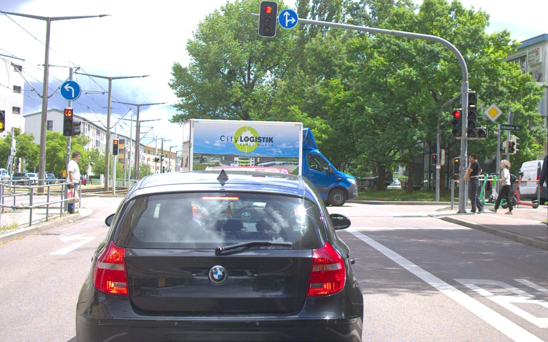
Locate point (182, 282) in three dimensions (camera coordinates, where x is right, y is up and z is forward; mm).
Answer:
(-490, -626, 5346)

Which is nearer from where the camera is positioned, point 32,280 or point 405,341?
point 405,341

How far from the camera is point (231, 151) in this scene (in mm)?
37735

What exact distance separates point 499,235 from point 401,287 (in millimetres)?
9732

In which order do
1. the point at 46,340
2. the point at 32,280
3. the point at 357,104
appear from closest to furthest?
the point at 46,340 → the point at 32,280 → the point at 357,104

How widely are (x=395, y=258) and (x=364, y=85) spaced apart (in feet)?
166

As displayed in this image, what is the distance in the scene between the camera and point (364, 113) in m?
62.6

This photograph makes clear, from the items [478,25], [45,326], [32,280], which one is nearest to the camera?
[45,326]

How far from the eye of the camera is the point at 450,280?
1289 cm

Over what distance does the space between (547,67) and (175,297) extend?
6155cm

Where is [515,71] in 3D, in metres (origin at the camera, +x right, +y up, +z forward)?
(15.10, 5.91, 60.65)

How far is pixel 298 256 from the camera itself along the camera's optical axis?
5.42 meters

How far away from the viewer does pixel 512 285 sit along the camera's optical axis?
12509 millimetres

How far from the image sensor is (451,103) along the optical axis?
185 feet

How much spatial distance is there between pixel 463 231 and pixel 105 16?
3488cm

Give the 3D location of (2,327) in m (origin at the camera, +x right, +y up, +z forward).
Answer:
(-2.41, -1.42, 8.76)

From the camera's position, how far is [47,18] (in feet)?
173

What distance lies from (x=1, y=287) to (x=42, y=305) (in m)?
1.68

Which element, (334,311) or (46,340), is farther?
(46,340)

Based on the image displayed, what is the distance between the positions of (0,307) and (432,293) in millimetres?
4899

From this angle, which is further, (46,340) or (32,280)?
(32,280)

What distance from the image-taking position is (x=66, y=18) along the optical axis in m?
53.0

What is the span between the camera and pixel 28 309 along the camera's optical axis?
983cm
